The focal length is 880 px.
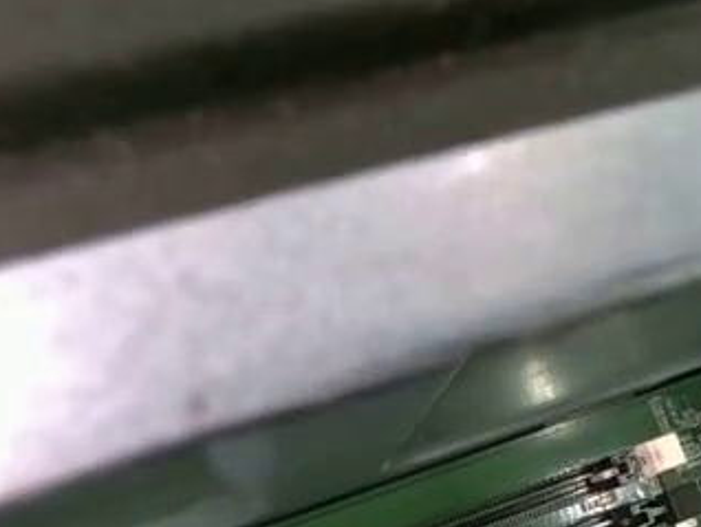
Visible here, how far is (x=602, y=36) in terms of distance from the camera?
0.031 metres

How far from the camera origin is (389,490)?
17.1cm

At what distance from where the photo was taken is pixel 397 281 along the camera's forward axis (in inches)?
1.07

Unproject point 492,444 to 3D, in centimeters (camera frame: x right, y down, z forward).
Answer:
(2.9, 3.7, 17.3)

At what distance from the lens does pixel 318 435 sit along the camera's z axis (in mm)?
112

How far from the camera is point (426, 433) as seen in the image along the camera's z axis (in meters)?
0.146

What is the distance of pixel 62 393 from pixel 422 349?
0.011 metres

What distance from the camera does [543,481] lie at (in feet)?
0.566

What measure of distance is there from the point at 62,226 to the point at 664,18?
2.1cm

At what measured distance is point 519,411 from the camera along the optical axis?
0.535ft

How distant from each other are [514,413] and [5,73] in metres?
0.143

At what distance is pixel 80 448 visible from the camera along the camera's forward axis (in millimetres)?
25

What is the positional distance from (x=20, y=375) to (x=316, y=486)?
135mm

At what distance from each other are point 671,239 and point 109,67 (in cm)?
1.9

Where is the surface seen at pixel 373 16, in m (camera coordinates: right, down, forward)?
(0.001, -0.008, 0.029)

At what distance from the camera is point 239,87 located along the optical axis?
0.094 ft

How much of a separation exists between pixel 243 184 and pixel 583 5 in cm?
1.3

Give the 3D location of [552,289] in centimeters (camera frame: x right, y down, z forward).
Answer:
(0.7, 0.1, 2.8)
